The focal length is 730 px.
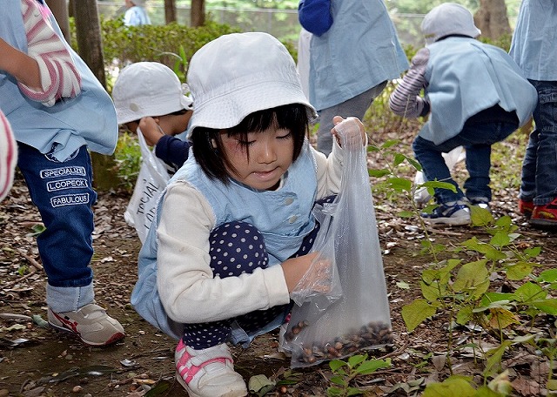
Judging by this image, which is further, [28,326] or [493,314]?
[28,326]

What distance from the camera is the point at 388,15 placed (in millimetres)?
3594

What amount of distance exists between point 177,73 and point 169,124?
4.29 feet

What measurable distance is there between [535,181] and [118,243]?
2.02 metres

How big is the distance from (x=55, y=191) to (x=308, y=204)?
77 cm

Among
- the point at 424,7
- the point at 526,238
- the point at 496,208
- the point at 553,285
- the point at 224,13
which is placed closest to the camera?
the point at 553,285

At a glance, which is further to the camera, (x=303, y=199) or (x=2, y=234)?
(x=2, y=234)

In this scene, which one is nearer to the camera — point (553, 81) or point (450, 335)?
point (450, 335)

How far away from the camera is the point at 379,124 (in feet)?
21.0

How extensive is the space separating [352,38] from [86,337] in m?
2.01

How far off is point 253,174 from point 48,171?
687 mm

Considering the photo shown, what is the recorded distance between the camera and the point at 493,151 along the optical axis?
5660mm

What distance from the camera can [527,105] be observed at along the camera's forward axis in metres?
3.38

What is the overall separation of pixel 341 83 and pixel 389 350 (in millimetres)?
1734

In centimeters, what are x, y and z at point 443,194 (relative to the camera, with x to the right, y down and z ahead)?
(82, -2, 362)

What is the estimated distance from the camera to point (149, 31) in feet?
21.0

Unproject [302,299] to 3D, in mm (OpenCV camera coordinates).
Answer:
(62, 261, 1874)

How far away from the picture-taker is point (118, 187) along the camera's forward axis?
4172 mm

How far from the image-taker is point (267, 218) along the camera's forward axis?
204 cm

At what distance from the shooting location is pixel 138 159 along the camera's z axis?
4.25 meters

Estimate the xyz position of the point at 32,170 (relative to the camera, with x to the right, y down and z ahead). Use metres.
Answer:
(-0.74, -0.09, 2.20)

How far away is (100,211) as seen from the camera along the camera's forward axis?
3828 millimetres

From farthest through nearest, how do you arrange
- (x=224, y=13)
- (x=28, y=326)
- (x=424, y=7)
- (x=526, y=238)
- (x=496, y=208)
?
1. (x=424, y=7)
2. (x=224, y=13)
3. (x=496, y=208)
4. (x=526, y=238)
5. (x=28, y=326)
